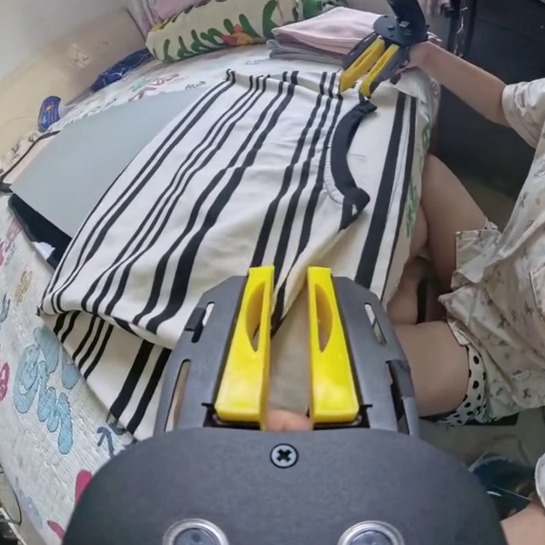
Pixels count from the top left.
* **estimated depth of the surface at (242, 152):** 36.1 cm
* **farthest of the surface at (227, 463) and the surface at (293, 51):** the surface at (293, 51)
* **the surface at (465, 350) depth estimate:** 37.5 cm
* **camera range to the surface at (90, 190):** 42.7 cm
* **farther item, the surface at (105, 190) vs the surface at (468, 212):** the surface at (468, 212)
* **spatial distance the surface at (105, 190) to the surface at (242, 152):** 28.6 cm
